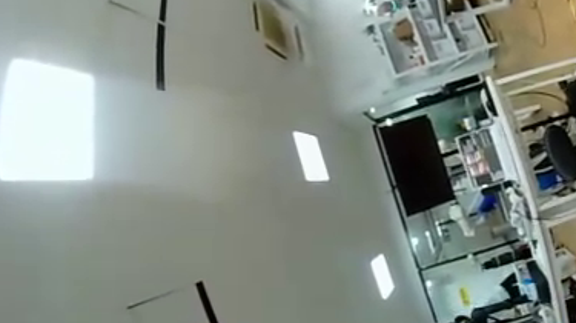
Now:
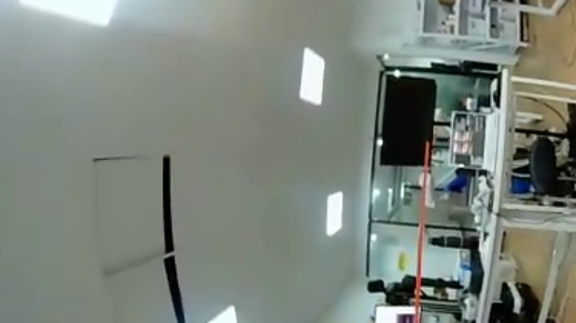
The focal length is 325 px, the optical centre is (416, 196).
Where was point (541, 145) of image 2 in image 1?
[551, 133]
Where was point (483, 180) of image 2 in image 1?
[511, 192]
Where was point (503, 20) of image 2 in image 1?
[464, 31]
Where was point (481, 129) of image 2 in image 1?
[489, 143]
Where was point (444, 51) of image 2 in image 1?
[423, 83]
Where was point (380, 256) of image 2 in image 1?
[441, 299]
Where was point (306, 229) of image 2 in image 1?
[361, 302]
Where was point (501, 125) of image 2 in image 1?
[506, 131]
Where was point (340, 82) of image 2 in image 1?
[338, 151]
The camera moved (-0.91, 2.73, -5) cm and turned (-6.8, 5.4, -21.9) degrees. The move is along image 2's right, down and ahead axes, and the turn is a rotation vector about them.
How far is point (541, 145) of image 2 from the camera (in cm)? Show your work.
Same point in image 1: (551, 133)
Lens distortion: too large to triangulate
Depth by eye ≈ 158.9 cm
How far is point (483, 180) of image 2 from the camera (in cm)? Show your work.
Same point in image 1: (511, 192)
Lens distortion: small
With the camera's turn undone = (511, 192) rotated by (6.8, -5.4, 21.9) degrees = (481, 184)
Disparity in y = 184 - 180 = 4 px, too small to triangulate
Depth by eye ≈ 183.7 cm
